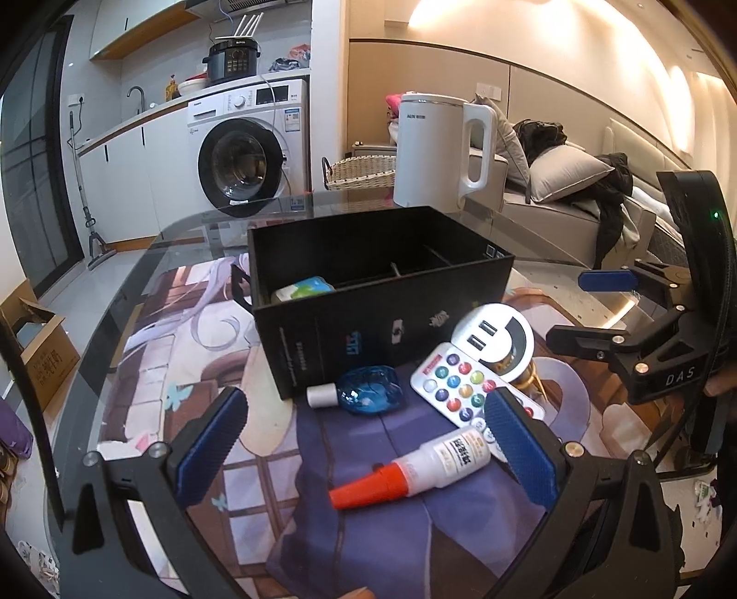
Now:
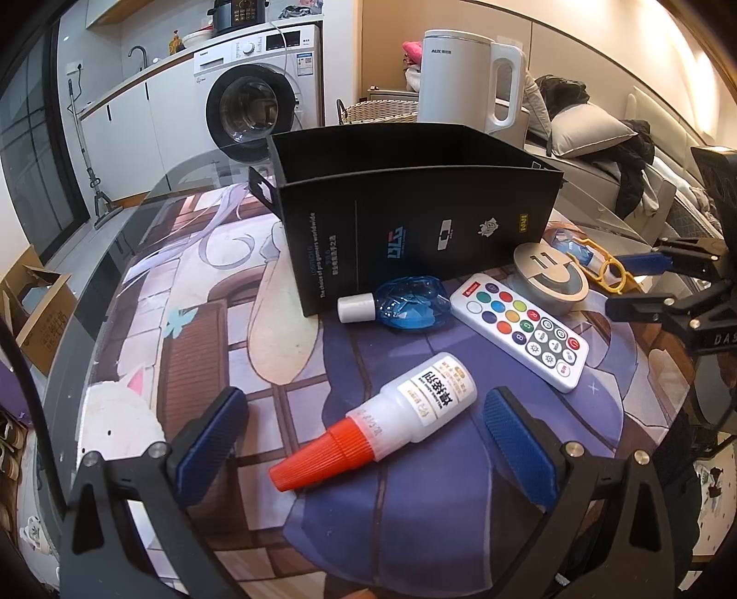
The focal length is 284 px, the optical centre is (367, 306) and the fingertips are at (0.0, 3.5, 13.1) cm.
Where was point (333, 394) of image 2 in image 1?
[304, 465]
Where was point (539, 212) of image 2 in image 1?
[491, 296]
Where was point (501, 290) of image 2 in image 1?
[462, 361]
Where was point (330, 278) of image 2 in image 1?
[300, 372]
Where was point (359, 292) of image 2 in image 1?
[325, 382]
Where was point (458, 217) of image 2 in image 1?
[408, 315]
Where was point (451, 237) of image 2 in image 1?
[403, 332]
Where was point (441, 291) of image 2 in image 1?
[394, 379]
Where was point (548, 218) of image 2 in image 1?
[503, 292]
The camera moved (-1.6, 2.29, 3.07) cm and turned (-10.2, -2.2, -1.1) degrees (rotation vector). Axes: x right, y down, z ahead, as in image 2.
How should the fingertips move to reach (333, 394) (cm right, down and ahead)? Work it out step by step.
Same point in image 1: (304, 465)
Lens distortion: too large to triangulate
Estimated depth: about 12.1 cm
Right of the camera: about -1.5 cm
Down from the camera: about 3.9 cm
Offset = (right, down, depth) - fingertips = (-1.5, 3.9, 12.1) - (0.0, 3.5, 13.1) = (-1.5, 0.4, -1.0) cm
Between the fingers? yes
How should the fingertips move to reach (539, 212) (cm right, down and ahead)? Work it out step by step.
Same point in image 1: (491, 296)
Lens distortion: too large to triangulate
Estimated depth: about 15.9 cm
Right of the camera: about 11.7 cm
Down from the camera: about -6.4 cm
Offset = (right, down, depth) - fingertips = (11.7, -6.4, 15.9) - (0.0, 3.5, 13.1) = (11.7, -9.9, 2.8) cm
Between the fingers? no
